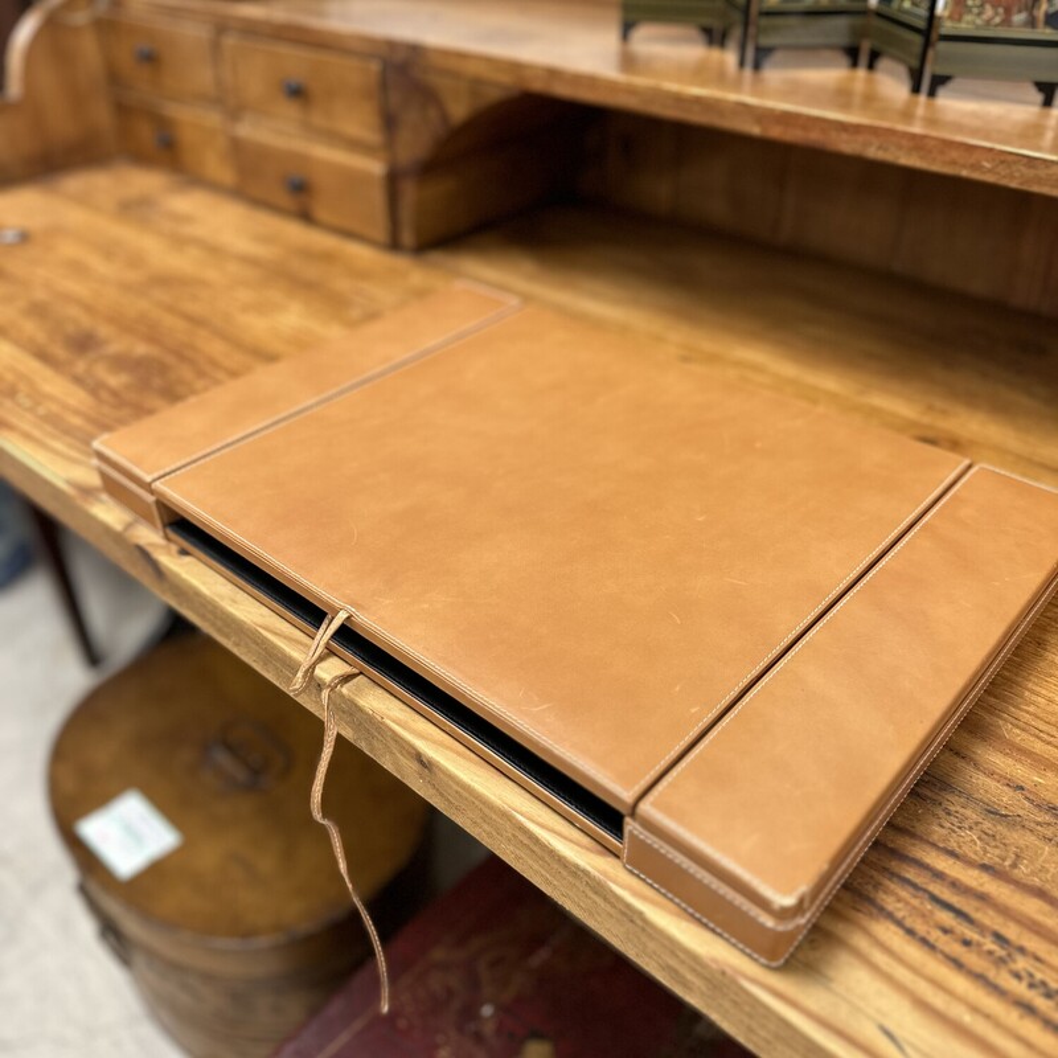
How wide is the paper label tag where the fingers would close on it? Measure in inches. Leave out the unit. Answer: 2.8
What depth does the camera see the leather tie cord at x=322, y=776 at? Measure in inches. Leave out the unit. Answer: 30.0
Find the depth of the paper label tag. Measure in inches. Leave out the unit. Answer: 47.9
